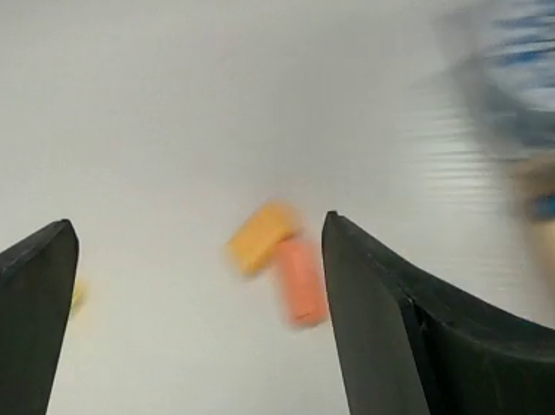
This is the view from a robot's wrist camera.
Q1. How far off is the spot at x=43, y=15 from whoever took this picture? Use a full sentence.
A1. The scene depth at the spot at x=43, y=15 is 17.3 inches.

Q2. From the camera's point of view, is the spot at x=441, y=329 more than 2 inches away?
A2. Yes

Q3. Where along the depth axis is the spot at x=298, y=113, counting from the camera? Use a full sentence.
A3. The estimated depth of the spot at x=298, y=113 from the camera is 13.9 inches.

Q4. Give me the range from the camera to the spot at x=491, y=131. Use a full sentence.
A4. The camera is separated from the spot at x=491, y=131 by 12.4 inches.

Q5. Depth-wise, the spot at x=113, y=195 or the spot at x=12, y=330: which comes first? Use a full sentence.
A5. Looking at the spot at x=113, y=195 and the spot at x=12, y=330, what sits nearer the lens is the spot at x=12, y=330.

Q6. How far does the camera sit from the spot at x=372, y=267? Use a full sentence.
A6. The scene depth at the spot at x=372, y=267 is 4.3 inches.

